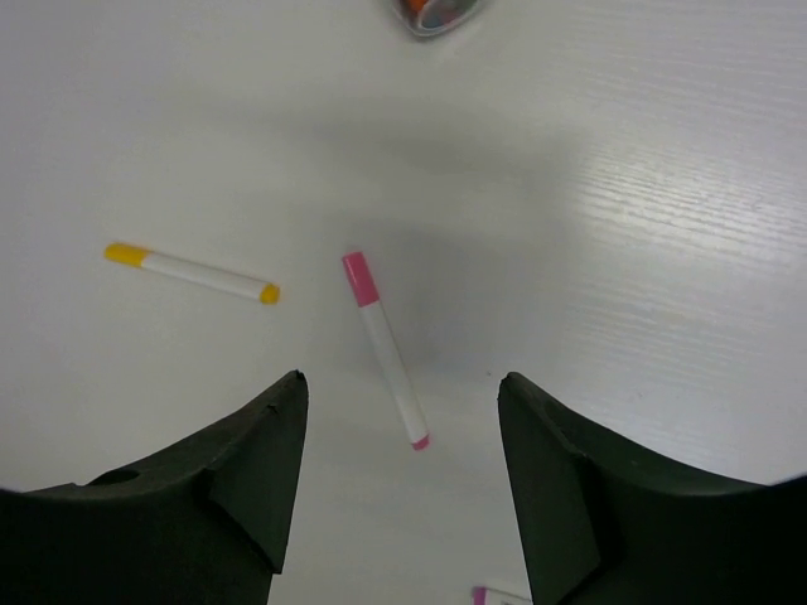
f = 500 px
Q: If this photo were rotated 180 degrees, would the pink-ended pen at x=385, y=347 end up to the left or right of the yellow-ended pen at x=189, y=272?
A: left
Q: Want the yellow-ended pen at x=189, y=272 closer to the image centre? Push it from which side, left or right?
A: left
